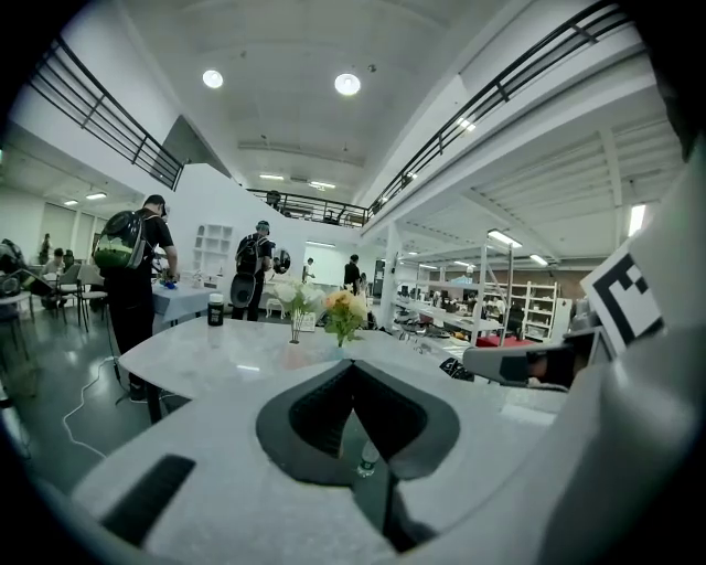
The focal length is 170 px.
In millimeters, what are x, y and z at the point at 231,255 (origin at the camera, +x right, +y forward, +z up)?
(-2739, 3219, 505)

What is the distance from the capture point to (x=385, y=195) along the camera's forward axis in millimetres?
4587

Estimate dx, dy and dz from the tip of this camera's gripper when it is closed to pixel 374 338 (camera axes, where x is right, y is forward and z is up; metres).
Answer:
(0.114, 0.832, -0.301)

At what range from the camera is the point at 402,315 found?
3.13m

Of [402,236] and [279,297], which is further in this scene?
[402,236]

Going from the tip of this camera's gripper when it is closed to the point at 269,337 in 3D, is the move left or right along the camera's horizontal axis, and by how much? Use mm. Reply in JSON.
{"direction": "left", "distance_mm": 410}

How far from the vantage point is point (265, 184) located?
17.441ft

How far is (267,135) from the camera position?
4020 mm

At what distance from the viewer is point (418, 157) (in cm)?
285.1

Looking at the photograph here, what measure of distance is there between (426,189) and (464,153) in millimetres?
826

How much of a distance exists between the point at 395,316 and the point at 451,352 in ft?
5.72

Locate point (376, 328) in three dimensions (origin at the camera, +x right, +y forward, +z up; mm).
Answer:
(454, 3197, -996)

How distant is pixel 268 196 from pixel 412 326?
545.6 centimetres

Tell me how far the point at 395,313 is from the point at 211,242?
4.37m

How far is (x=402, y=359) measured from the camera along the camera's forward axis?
68.5cm

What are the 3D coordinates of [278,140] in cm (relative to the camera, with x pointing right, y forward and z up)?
(-249.9, 432.9, 457.4)

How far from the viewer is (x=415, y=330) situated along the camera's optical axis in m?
2.41

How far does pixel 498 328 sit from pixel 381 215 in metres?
3.35

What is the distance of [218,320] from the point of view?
0.70m

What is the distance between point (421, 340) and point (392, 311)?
1181mm

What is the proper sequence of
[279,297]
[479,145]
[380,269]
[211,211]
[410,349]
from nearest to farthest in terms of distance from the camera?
[279,297] → [410,349] → [479,145] → [211,211] → [380,269]

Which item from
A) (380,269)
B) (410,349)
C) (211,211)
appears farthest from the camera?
(380,269)

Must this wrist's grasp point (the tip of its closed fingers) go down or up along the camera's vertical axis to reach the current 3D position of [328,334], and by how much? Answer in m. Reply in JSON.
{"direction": "down", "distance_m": 0.265}

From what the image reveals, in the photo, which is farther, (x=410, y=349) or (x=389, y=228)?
(x=389, y=228)

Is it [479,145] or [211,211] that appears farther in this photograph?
[211,211]

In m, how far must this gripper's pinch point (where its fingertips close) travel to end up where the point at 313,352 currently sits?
0.63

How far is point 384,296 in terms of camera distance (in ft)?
11.14
